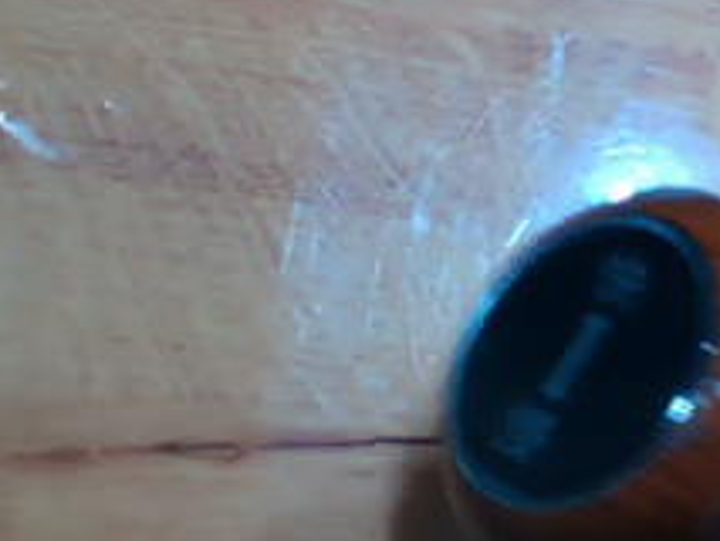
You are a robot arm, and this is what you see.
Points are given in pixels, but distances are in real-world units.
- the spot at (319, 285) ↔ the spot at (376, 387) distance: 0.030 meters
- the spot at (694, 38) ↔ the spot at (197, 228) distance: 0.137 meters
- depth to the spot at (214, 231): 0.397 meters
- dist the spot at (214, 231) to the spot at (231, 508): 0.071 meters
- the spot at (464, 69) distance from lens: 0.395 meters
- depth to the spot at (319, 285): 0.393 meters
- the spot at (197, 228) distance from viewpoint: 0.397 meters
- camera-to-spot at (231, 508) distance: 0.389 meters
